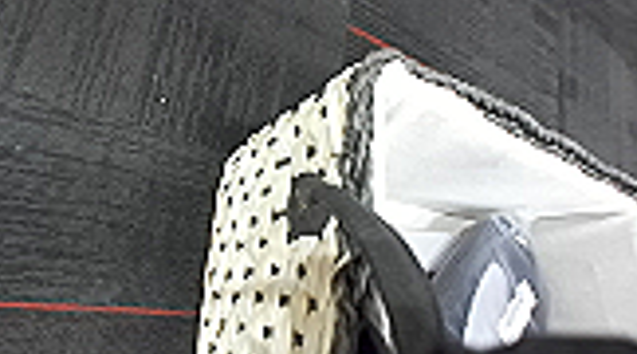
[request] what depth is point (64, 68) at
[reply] Approximately 35.7 cm
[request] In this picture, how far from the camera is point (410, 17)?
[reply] Approximately 63.4 cm
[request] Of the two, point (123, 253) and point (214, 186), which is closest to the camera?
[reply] Point (123, 253)
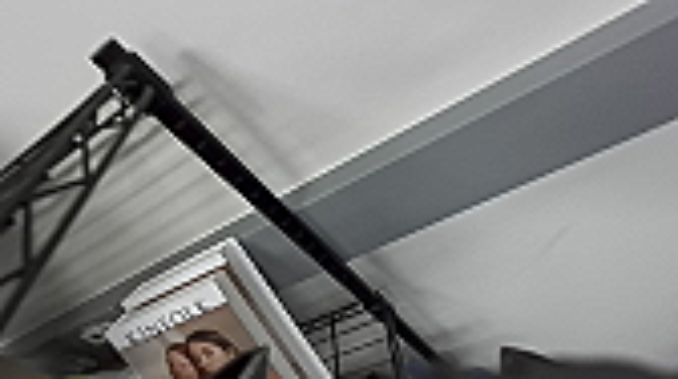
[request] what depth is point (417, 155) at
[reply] Approximately 37.1 cm
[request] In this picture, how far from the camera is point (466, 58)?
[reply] Approximately 34.7 cm
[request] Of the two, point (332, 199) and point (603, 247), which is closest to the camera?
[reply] Point (332, 199)
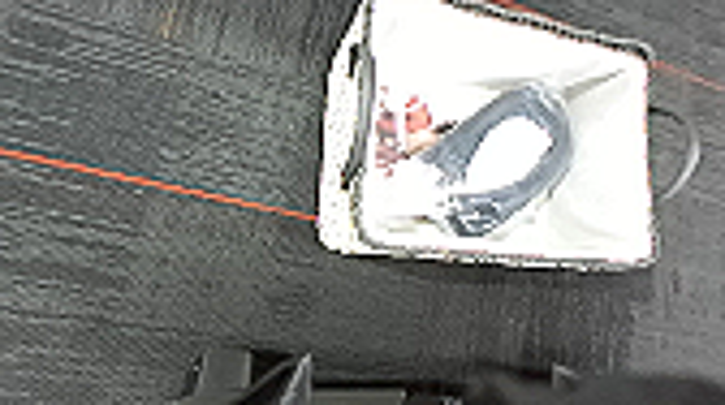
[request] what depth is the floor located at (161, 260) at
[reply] Approximately 47.8 cm
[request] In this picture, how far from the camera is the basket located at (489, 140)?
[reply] Approximately 54.6 cm
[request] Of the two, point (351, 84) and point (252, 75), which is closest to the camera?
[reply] Point (351, 84)
